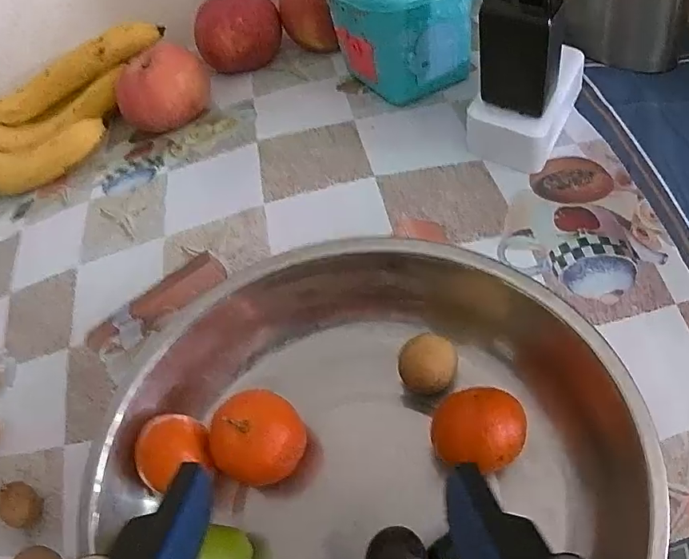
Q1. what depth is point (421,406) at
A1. approximately 20.6 centimetres

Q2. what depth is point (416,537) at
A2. approximately 15.8 centimetres

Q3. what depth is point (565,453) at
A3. approximately 17.8 centimetres

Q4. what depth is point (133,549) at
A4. approximately 7.2 centimetres

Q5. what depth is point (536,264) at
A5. approximately 23.4 centimetres

